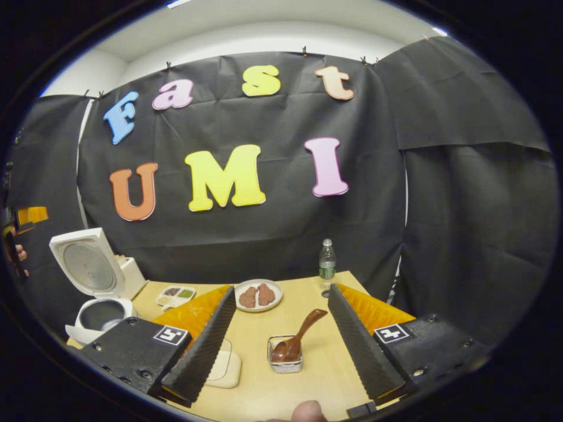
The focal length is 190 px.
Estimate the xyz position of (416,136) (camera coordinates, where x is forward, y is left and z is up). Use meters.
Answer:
(0.707, -0.695, 0.437)

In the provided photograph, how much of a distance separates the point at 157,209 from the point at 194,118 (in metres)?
0.54

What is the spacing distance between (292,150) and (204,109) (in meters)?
0.51

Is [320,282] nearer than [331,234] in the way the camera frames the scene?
Yes

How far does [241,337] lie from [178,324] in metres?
0.49

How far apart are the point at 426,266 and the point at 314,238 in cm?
62.9

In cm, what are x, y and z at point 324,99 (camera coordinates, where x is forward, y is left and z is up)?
(81.9, -23.1, 67.2)

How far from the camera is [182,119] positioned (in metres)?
0.74

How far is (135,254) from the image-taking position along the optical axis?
29.21 inches

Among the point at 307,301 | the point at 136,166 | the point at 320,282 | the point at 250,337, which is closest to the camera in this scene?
the point at 250,337

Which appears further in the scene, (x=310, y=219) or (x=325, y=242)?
(x=310, y=219)

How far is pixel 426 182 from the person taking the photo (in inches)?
28.04

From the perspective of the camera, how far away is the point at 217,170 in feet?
2.64

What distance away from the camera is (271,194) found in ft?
2.72

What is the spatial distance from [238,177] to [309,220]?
38.4 centimetres

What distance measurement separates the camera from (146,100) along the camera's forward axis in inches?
25.79

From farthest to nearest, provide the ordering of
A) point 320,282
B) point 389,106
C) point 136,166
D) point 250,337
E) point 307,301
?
point 389,106, point 136,166, point 320,282, point 307,301, point 250,337

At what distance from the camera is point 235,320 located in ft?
1.63

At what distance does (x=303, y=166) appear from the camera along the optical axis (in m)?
0.83

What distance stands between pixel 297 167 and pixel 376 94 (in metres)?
0.78

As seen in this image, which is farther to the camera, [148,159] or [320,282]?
[148,159]

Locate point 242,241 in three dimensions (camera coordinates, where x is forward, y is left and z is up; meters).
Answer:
(0.819, 0.174, -0.156)

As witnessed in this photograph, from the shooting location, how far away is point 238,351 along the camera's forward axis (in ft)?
1.17
